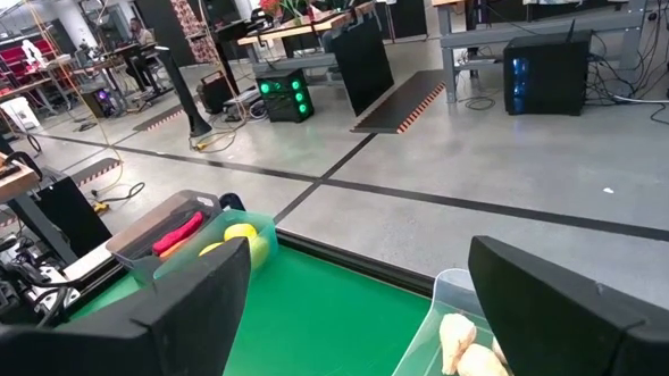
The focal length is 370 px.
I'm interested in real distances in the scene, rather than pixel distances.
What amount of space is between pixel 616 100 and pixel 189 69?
17.097ft

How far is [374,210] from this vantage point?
222.2 centimetres

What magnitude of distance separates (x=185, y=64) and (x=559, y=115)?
4.651 m

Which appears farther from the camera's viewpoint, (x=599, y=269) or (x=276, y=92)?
(x=276, y=92)

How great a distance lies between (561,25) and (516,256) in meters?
3.039

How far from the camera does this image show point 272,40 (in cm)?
396.3

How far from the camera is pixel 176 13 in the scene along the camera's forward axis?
468.1 cm

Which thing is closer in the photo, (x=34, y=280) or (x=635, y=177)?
(x=34, y=280)

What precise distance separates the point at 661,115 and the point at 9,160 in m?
3.689

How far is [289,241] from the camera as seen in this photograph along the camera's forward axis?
2.202ft

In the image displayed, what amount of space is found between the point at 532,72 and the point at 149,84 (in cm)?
526.6

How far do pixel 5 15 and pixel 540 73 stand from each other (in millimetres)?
6093

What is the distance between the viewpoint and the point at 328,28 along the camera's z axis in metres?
3.422

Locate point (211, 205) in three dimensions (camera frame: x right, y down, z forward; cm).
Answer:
(-26.1, 3.6, 77.5)

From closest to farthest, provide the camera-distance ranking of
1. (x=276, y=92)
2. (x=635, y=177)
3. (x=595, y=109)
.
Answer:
(x=635, y=177) < (x=595, y=109) < (x=276, y=92)

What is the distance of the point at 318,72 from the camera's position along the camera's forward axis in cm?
433.0

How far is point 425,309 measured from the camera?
48.7cm

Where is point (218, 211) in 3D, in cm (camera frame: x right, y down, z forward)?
(-24.2, 5.0, 76.3)

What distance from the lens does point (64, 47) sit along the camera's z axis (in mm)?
4915

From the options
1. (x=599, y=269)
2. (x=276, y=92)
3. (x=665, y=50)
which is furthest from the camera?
(x=276, y=92)

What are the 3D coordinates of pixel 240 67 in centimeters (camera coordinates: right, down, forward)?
(-137.6, -174.8, 533.9)

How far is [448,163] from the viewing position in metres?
2.459

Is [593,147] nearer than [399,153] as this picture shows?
Yes
